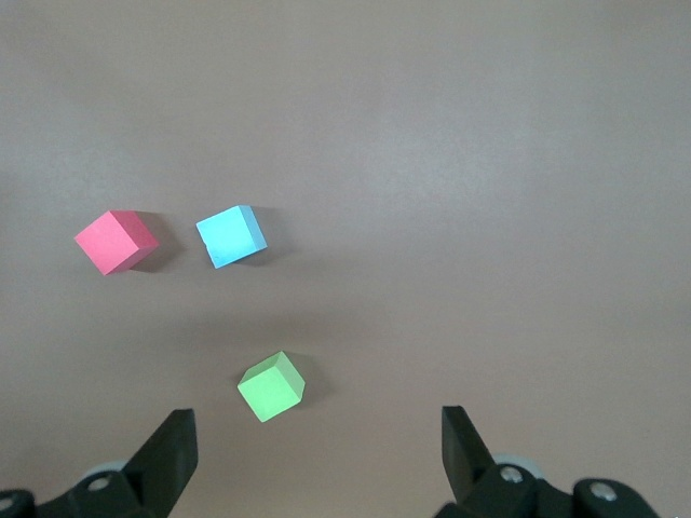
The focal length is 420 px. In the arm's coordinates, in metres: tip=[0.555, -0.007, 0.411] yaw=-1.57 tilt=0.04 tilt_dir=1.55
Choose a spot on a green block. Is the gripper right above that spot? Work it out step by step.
Green block: at (272, 385)
Going straight down, the gripper lands at: (349, 269)
Error right in the picture ≈ -0.099 m
Error up in the picture ≈ -0.140 m
Picture right, in the arm's axes = (cos(yaw), sin(yaw)) = (cos(-1.57), sin(-1.57)) = (0.001, -1.000)
Picture up, in the arm's axes = (-sin(yaw), cos(yaw)) = (1.000, 0.001)
Move = error right × picture right + error up × picture up = -0.099 × (0.001, -1.000) + (-0.140) × (1.000, 0.001) = (-0.140, 0.099) m
Goal = tip + move = (0.555, -0.007) + (-0.140, 0.099) = (0.415, 0.092) m
Length of the move = √((-0.140)² + 0.099²) = 0.171 m
Lined up (within 0.02 m)? 0.171 ≥ 0.02, so no
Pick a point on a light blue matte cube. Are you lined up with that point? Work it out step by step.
Light blue matte cube: at (231, 234)
Going straight down, the gripper lands at: (349, 269)
Error right in the picture ≈ -0.141 m
Error up in the picture ≈ 0.053 m
Picture right, in the arm's axes = (cos(yaw), sin(yaw)) = (cos(-1.57), sin(-1.57)) = (0.001, -1.000)
Picture up, in the arm's axes = (-sin(yaw), cos(yaw)) = (1.000, 0.001)
Move = error right × picture right + error up × picture up = -0.141 × (0.001, -1.000) + 0.053 × (1.000, 0.001) = (0.053, 0.141) m
Goal = tip + move = (0.555, -0.007) + (0.053, 0.141) = (0.608, 0.134) m
Length of the move = √(0.053² + 0.141²) = 0.151 m
Lined up (within 0.02 m)? 0.151 ≥ 0.02, so no
